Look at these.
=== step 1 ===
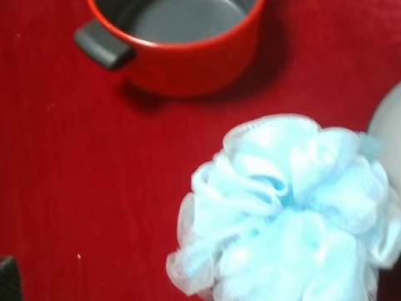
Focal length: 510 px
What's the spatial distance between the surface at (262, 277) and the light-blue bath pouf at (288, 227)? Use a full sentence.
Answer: The straight-line distance between the surface at (262, 277) and the light-blue bath pouf at (288, 227) is 3.1 centimetres.
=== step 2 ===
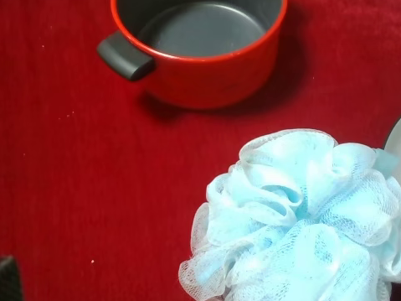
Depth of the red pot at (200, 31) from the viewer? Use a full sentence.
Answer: Seen from the camera, the red pot at (200, 31) lies at a depth of 49.9 centimetres.
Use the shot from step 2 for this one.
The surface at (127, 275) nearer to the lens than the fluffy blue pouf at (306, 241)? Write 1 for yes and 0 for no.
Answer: 0
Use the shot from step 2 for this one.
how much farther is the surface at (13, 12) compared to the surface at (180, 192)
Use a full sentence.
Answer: Compared with the surface at (180, 192), the surface at (13, 12) is farther from the lens by 11.6 centimetres.
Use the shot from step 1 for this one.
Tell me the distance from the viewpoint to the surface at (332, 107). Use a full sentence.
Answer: The distance between the lens and the surface at (332, 107) is 43.9 centimetres.
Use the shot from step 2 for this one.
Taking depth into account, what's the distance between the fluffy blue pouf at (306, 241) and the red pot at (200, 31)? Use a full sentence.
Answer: As the crow flies, the fluffy blue pouf at (306, 241) to the red pot at (200, 31) is 27.7 centimetres.
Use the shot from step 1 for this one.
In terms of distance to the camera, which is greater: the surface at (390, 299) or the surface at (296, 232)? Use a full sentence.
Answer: Of the surface at (390, 299) and the surface at (296, 232), the one farther from the camera is the surface at (390, 299).
